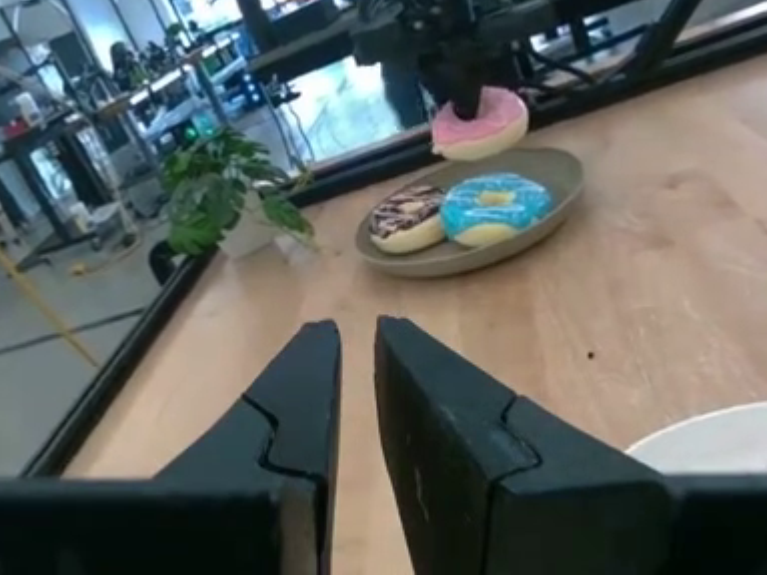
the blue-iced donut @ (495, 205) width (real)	80 millimeters.
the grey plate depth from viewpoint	571 millimeters.
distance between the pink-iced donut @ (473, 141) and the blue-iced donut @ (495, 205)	65 millimeters.
